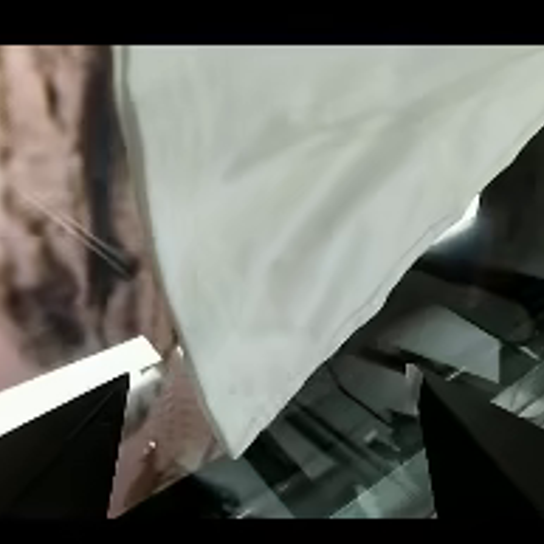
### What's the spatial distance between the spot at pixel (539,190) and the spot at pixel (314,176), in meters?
Approx. 0.208 m.

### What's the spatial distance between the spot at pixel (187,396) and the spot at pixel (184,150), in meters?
Approx. 0.114 m.

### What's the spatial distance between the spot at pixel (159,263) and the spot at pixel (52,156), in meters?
Approx. 0.062 m.

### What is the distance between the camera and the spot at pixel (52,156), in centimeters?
Approx. 21.3 cm.

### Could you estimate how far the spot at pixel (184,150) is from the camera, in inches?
Approx. 9.6 in.

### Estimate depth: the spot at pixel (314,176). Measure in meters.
Approx. 0.291 m.

